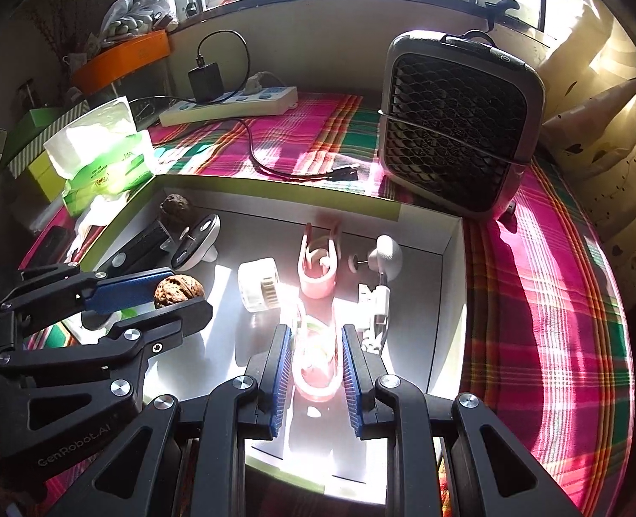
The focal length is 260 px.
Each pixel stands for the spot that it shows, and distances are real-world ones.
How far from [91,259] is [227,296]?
4.67 inches

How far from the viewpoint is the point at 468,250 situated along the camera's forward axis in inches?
6.54

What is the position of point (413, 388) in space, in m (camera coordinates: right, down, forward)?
(0.031, 0.041, 0.072)

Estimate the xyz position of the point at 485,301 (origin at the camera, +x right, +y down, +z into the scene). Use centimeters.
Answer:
(10.8, 2.6, 14.1)

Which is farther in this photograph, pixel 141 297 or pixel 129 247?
pixel 129 247

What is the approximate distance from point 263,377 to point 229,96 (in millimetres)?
397

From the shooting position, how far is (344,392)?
11.5 cm

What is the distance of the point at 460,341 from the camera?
0.307 feet

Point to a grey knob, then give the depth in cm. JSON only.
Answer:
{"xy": [386, 253], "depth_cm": 13.5}

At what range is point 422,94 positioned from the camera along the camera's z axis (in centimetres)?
13.7

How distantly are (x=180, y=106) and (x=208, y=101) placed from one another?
0.071 metres

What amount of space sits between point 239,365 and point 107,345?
71 millimetres

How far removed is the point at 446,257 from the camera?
14.9cm

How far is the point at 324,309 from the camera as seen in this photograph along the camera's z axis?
144 millimetres

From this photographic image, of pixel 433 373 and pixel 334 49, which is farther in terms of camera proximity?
pixel 334 49

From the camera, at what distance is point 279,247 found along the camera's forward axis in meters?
0.173

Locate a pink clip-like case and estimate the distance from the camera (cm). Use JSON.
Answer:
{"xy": [316, 364], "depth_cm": 10.6}

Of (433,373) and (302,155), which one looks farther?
(302,155)

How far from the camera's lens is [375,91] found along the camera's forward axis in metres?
0.408
